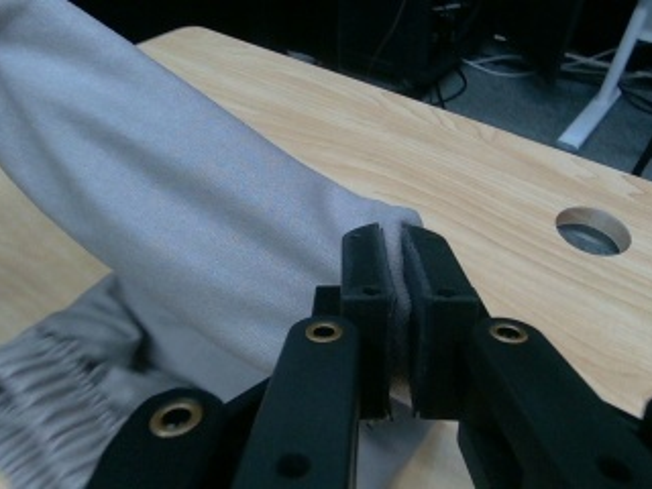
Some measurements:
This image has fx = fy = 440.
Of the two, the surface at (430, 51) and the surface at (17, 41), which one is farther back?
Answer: the surface at (430, 51)
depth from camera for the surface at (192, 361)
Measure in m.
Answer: ~0.245 m
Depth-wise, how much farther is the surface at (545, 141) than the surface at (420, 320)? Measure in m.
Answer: ~1.404 m
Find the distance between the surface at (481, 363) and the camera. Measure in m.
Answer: ~0.065 m
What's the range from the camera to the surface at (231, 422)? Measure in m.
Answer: ~0.061 m
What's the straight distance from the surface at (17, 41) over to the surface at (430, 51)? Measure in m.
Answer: ~1.736 m
